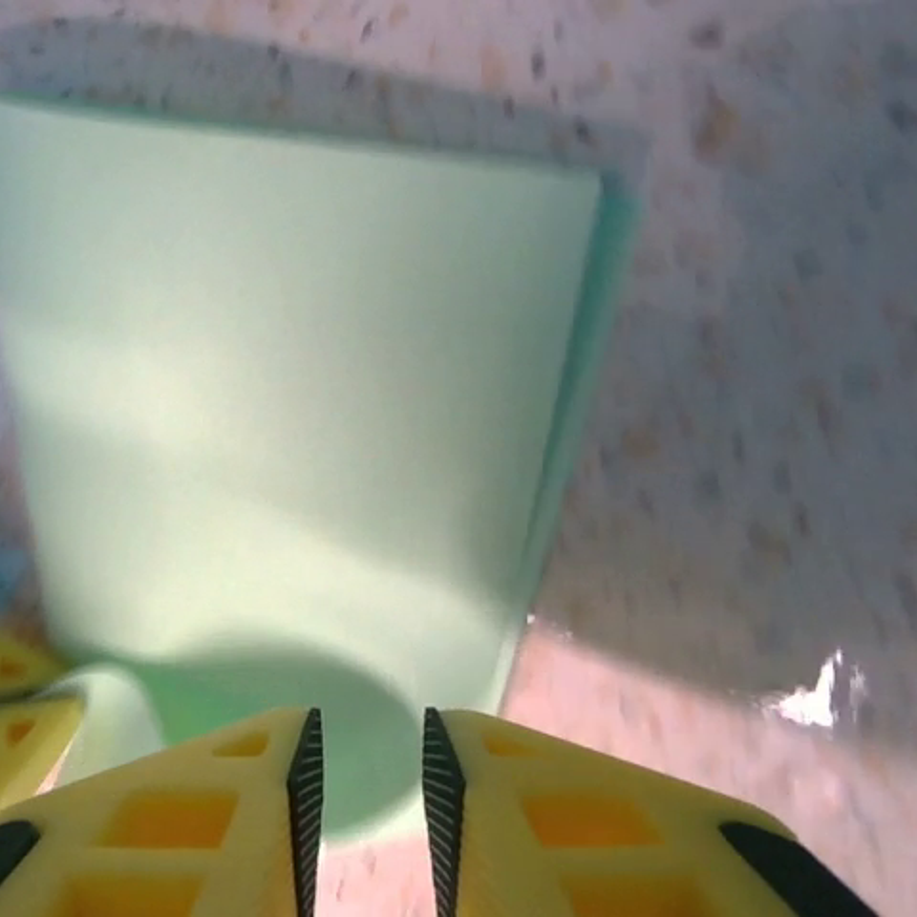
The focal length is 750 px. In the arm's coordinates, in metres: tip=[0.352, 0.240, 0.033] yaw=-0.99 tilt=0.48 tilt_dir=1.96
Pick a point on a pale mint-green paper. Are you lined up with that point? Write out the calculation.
Pale mint-green paper: at (297, 362)
Going straight down, the gripper lands at: (440, 650)
Offset right in the image ≈ -0.022 m
Offset up in the image ≈ 0.042 m
Image right, in the arm's axes = (cos(yaw), sin(yaw)) = (cos(-0.99), sin(-0.99)) = (0.549, -0.836)
Image up, in the arm's axes = (-sin(yaw), cos(yaw)) = (0.836, 0.549)
Move = offset right * image right + offset up * image up = -0.022 * (0.549, -0.836) + 0.042 * (0.836, 0.549) = (0.023, 0.041) m
Target = tip + move = (0.352, 0.240) + (0.023, 0.041) = (0.375, 0.281) m
Distance to move = sqrt(0.023^2 + 0.041^2) = 0.047 m
Lined up (within 0.02 m)? 0.047 >= 0.02, so no
